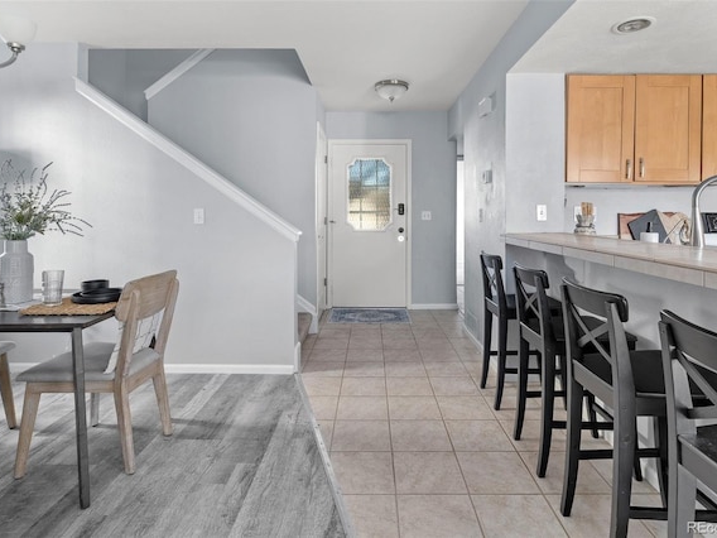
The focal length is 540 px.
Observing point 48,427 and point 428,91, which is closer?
point 48,427

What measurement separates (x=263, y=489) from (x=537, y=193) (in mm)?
2530

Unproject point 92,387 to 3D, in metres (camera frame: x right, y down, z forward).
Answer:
(-1.07, 0.48, 2.21)

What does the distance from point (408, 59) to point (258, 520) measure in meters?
3.48

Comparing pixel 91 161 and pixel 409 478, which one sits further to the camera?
pixel 91 161

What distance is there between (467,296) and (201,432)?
3046mm

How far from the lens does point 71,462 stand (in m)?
2.36

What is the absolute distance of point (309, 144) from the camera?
5017 millimetres

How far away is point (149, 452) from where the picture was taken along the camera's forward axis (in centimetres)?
247

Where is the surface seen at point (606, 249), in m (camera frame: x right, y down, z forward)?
(0.95, -0.07, 2.07)

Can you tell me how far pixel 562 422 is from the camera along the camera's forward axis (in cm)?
224

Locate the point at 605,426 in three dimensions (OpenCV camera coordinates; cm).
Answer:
(95, 60, 208)

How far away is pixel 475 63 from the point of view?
14.1 feet

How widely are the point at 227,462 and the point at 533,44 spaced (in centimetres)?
267

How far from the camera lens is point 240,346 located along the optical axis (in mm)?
3768

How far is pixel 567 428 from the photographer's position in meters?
1.90

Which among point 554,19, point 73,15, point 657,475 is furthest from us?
point 73,15

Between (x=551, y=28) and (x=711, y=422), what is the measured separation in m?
1.99

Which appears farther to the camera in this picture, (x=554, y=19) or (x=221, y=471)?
(x=554, y=19)

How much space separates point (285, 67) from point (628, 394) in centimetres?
432

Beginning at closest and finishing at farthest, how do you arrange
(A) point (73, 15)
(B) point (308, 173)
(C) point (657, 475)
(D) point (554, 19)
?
1. (C) point (657, 475)
2. (D) point (554, 19)
3. (A) point (73, 15)
4. (B) point (308, 173)

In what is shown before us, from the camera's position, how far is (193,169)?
12.1 ft

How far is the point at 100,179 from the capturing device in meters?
3.72
